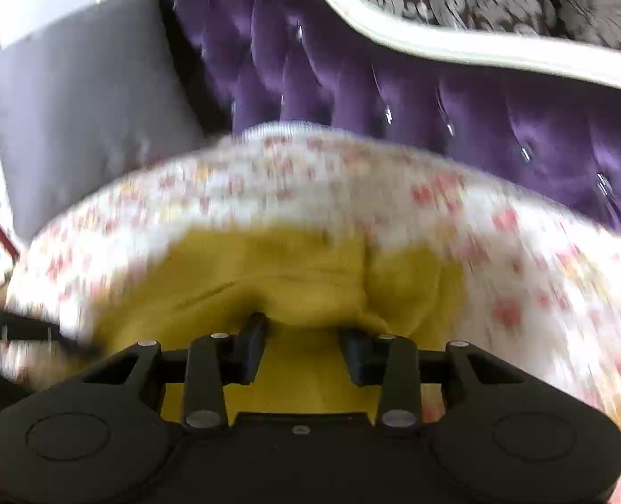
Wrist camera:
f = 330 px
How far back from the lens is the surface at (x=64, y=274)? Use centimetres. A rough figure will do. 30 centimetres
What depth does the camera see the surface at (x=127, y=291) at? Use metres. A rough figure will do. 0.26 metres
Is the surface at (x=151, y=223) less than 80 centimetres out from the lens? yes
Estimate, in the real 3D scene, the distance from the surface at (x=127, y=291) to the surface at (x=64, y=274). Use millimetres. 117 millimetres
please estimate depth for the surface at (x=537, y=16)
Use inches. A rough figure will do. 9 inches
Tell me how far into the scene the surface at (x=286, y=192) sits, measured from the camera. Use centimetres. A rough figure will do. 36 centimetres
